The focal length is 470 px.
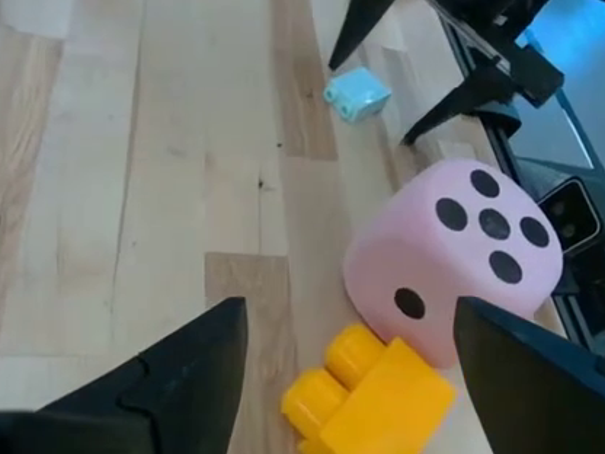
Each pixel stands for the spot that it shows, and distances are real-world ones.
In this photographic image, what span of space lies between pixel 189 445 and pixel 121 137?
0.783 ft

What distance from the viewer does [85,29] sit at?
0.311 m

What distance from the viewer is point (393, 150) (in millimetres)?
341

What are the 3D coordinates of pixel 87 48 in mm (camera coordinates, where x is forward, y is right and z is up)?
(303, -136, 113)

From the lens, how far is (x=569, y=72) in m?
2.358

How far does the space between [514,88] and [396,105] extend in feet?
0.322

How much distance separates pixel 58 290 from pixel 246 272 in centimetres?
9.0

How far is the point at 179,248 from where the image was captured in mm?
249

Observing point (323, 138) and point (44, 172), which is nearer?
point (44, 172)

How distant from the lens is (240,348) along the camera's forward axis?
96mm

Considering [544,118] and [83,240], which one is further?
[544,118]

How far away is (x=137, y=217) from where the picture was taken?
0.251 metres

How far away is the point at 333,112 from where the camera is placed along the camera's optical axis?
343 mm

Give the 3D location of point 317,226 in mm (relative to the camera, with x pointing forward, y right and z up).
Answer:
(284, 9, 0)

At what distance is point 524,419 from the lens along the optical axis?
0.077m

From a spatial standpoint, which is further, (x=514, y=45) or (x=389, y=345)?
(x=514, y=45)

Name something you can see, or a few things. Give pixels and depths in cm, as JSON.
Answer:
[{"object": "pink die", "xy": [455, 256], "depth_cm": 19.8}, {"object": "yellow brick", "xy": [367, 405], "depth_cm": 20.2}, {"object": "light-blue brick", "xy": [355, 95], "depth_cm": 33.8}]

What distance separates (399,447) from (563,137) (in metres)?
2.196
